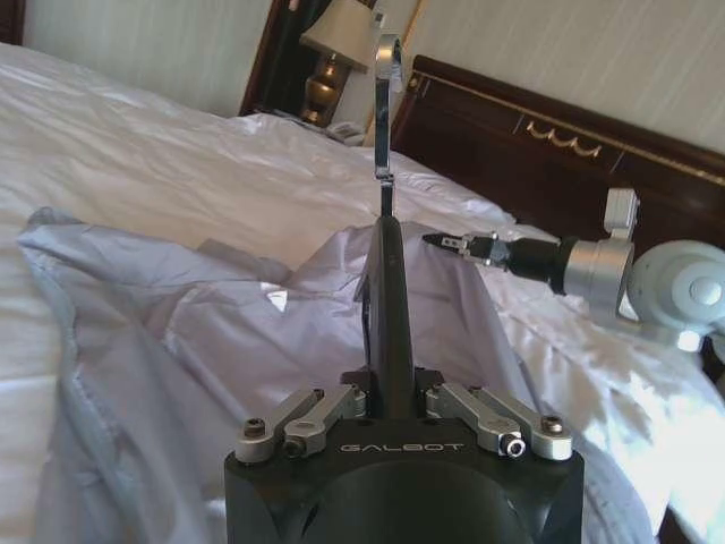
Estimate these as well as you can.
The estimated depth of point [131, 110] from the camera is 1.21 m.
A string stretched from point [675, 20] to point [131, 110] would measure 1.98 m.
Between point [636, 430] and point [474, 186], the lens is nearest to point [636, 430].
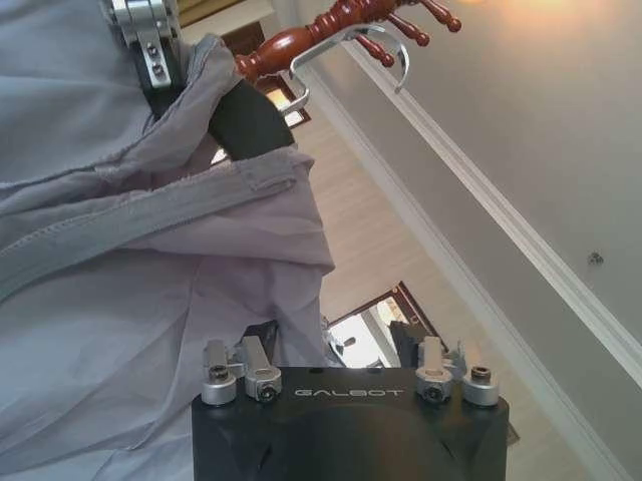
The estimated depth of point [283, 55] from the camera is 0.89 m.
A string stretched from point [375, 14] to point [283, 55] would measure 0.25 m.
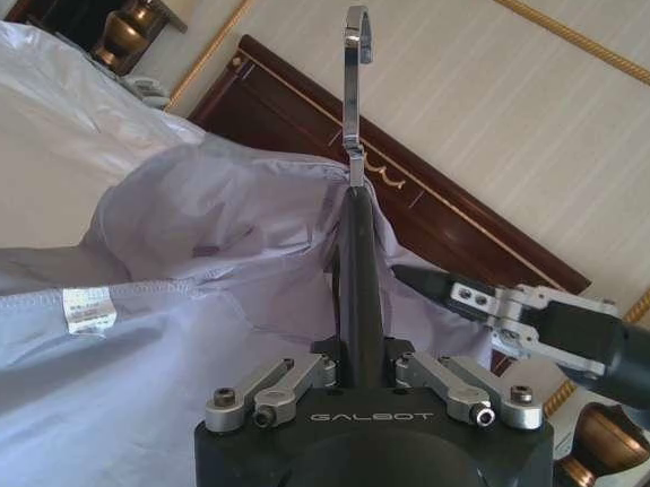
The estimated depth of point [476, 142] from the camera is 1.91 m.
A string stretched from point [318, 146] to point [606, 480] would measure 1.75 m.
